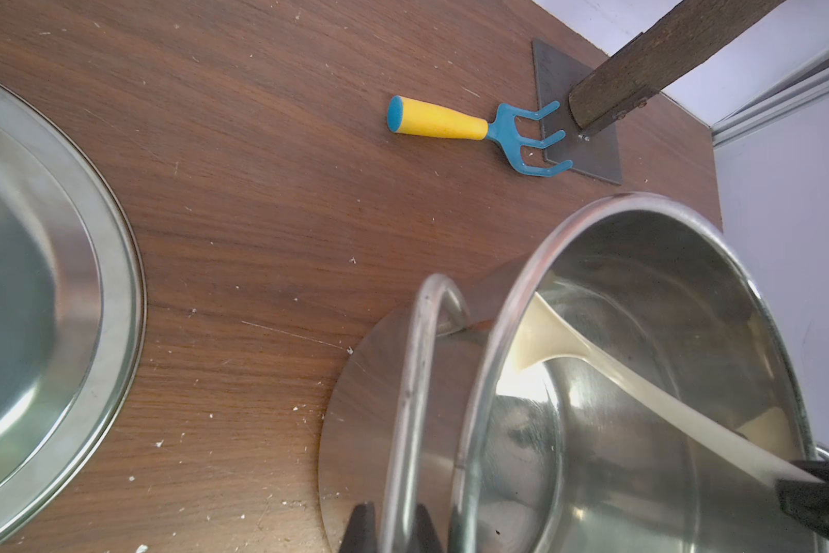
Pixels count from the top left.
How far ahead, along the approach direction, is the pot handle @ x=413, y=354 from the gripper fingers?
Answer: Roughly 1.4 centimetres ahead of the tips.
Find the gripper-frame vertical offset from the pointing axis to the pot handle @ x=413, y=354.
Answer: Go 3.6 centimetres up.
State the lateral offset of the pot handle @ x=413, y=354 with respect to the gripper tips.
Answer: About 0.7 centimetres to the right, I think.
